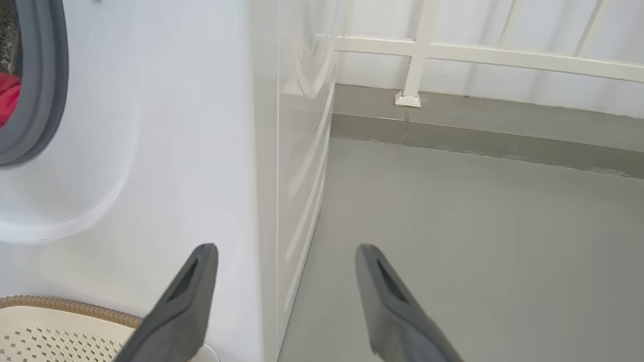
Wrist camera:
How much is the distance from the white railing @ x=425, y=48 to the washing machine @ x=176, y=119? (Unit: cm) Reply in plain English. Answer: Taking depth into account, the white railing @ x=425, y=48 and the washing machine @ x=176, y=119 are 98.3 centimeters apart.
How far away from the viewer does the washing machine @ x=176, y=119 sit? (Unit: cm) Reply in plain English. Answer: Measured from the camera, the washing machine @ x=176, y=119 is 21.2 centimeters away.
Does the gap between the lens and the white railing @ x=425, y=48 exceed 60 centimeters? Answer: yes
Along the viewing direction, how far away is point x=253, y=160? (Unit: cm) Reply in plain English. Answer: From the lens, point x=253, y=160 is about 22.1 centimeters away.
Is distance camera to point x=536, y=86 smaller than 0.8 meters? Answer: no
